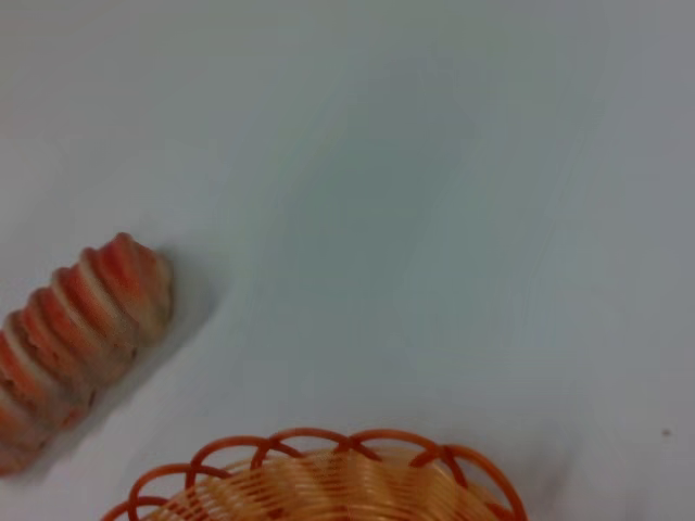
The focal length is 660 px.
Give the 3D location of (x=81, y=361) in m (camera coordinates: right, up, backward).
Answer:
(-0.128, -0.047, -0.312)

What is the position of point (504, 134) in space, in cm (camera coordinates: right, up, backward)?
(7.1, 6.1, -31.4)

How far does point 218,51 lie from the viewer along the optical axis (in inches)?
16.35

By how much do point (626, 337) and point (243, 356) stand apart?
167 millimetres

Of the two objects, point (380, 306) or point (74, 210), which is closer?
point (380, 306)

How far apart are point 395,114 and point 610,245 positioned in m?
0.130

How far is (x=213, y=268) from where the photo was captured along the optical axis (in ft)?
1.117

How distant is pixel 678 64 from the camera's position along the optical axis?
298mm

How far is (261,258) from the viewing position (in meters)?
0.333

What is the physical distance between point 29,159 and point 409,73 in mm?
258

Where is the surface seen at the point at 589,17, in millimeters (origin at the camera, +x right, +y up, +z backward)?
(115, 120, -325)

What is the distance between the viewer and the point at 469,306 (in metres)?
0.282

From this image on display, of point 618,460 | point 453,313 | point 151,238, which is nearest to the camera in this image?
point 618,460

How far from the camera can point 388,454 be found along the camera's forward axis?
0.263 m

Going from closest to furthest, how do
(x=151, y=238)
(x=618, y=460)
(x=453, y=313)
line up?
(x=618, y=460), (x=453, y=313), (x=151, y=238)

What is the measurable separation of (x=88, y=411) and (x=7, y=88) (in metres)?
0.277

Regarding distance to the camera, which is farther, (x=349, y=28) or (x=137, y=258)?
(x=349, y=28)

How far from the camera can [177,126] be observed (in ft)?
1.306

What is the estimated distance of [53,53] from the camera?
0.477 m

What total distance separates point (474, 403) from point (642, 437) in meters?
0.061

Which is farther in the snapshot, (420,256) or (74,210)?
(74,210)

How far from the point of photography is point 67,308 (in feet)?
1.020

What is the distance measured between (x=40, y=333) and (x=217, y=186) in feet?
0.385
